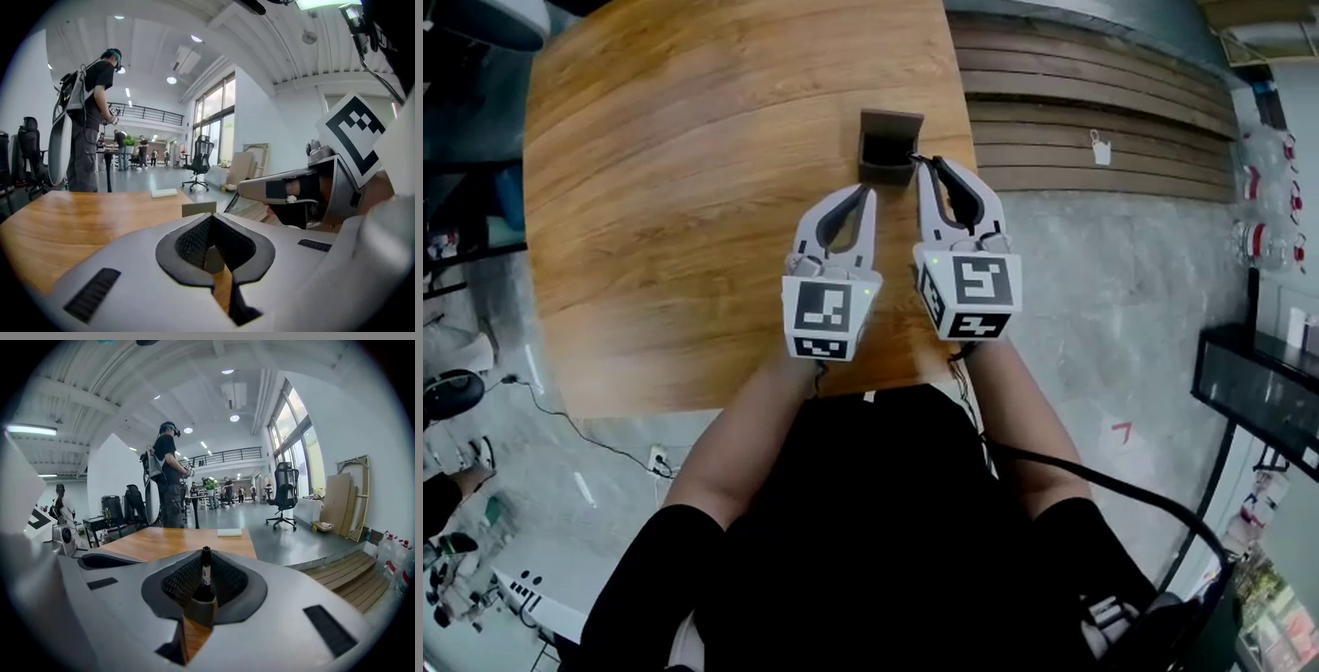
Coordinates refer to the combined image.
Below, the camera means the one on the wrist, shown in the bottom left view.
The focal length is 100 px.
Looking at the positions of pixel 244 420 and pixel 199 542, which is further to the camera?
pixel 244 420

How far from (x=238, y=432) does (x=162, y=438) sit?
6299 millimetres

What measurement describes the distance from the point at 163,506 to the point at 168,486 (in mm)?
246

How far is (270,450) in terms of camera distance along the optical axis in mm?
4095

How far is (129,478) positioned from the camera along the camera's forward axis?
10.523 feet

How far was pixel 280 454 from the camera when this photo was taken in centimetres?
360.0

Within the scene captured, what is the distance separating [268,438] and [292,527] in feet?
16.069

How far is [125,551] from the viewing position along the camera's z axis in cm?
47.0

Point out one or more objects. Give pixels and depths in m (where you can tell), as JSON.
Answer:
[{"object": "office chair", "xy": [285, 496], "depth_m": 1.468}, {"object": "black pen", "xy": [206, 577]}, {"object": "holder", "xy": [202, 613]}, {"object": "person", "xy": [170, 476], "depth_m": 1.007}]

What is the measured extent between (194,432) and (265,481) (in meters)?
5.255

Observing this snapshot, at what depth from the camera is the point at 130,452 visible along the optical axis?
325.0 centimetres

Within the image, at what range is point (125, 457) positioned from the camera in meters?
2.971

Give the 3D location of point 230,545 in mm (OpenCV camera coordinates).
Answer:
(122, 231, 512)

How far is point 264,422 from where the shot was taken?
12.285 feet

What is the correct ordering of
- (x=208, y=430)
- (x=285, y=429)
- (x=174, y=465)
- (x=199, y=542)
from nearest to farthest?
(x=199, y=542) → (x=174, y=465) → (x=285, y=429) → (x=208, y=430)

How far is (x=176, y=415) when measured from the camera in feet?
13.601

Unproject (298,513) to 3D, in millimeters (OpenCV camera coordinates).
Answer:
(2235, 255, 1888)

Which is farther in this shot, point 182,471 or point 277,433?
point 277,433
